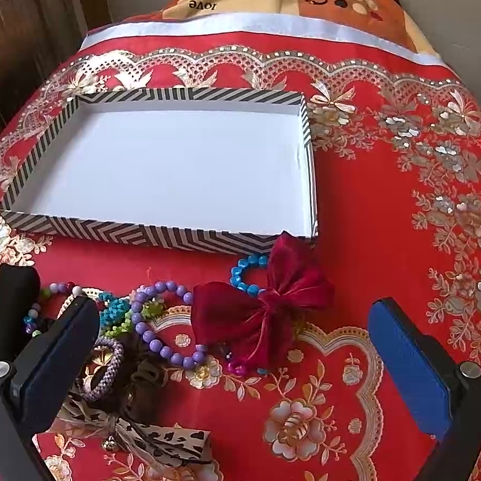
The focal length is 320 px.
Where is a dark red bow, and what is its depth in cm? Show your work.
Pixel: (263, 311)
Opposite edges: (204, 347), (323, 273)
Size in the image = √((323 - 204)² + (347 - 273)²) = 140 px
True size ≈ 10.3 cm
Distance from the camera = focal length × true size / size in the image = 320 × 10.3 / 140 = 23.5 cm
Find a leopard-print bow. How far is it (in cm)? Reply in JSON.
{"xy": [148, 435], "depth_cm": 17.2}
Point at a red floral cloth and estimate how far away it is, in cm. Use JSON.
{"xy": [435, 204], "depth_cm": 31.2}
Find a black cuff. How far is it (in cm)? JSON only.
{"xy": [9, 317], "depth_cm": 22.0}
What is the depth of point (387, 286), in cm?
25.6
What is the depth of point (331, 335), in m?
0.234
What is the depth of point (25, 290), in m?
0.239
